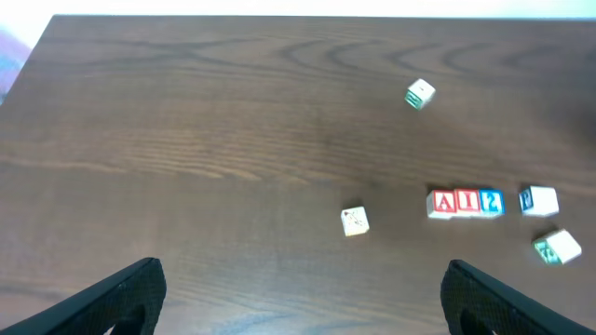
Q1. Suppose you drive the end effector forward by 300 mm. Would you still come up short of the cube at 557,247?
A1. no

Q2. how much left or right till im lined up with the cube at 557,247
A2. right by 31.8 cm

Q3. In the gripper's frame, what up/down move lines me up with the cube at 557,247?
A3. down by 17.9 cm

